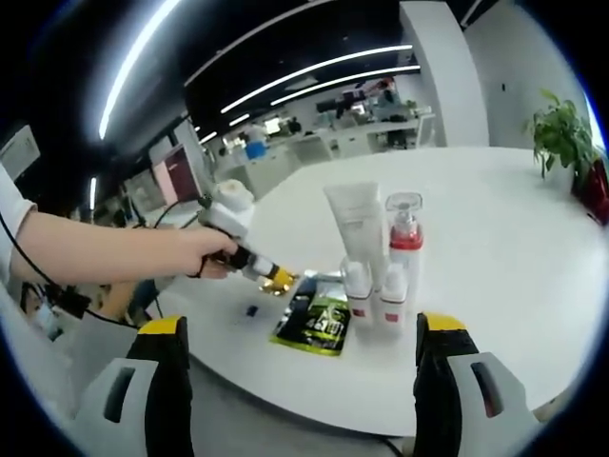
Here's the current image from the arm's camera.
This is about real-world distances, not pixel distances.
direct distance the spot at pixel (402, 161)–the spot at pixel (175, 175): 98 cm
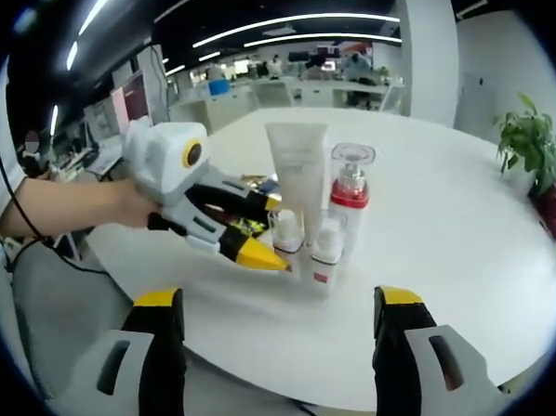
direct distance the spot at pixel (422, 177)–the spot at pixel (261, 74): 463 cm
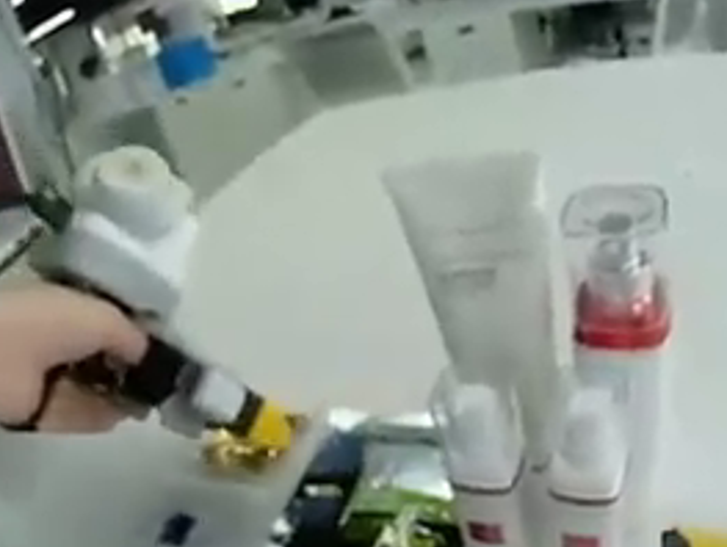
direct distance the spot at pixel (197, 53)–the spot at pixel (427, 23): 133 cm
